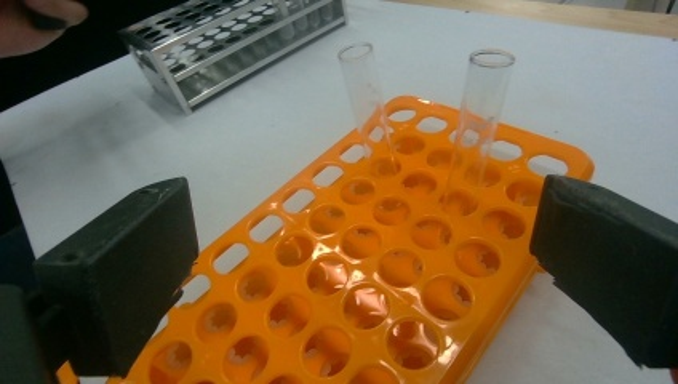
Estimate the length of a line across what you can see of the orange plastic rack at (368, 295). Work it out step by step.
Real size ≈ 12.4 cm
Edge pixels: (259, 205), (476, 360)
Size in the image = √((476 - 259)² + (360 - 205)²) = 267 px
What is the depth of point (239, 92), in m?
0.384
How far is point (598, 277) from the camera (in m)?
0.071
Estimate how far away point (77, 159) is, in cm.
34.9
